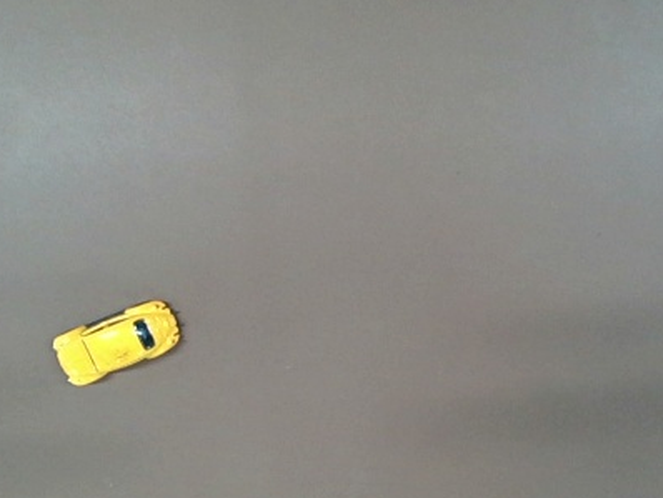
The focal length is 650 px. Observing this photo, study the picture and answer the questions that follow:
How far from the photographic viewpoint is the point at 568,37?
523 mm

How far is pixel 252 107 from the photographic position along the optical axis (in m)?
0.531

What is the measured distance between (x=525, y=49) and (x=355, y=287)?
0.761 feet

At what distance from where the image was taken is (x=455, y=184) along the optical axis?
0.535 m

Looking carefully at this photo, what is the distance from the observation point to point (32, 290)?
0.548 m

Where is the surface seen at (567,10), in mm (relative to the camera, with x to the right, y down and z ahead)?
(184, -185, 521)

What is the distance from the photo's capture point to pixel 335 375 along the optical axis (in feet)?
1.808

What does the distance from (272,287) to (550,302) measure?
23.5 centimetres

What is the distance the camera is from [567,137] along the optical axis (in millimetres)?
530

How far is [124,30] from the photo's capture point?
1.729ft

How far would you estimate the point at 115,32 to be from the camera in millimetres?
527

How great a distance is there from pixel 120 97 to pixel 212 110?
0.246ft

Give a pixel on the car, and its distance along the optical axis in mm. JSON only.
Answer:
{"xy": [119, 342], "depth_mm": 517}

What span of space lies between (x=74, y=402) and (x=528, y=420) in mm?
401

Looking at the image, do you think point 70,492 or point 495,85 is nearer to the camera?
point 495,85

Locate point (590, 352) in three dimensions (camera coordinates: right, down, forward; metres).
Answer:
(0.221, 0.089, 0.545)
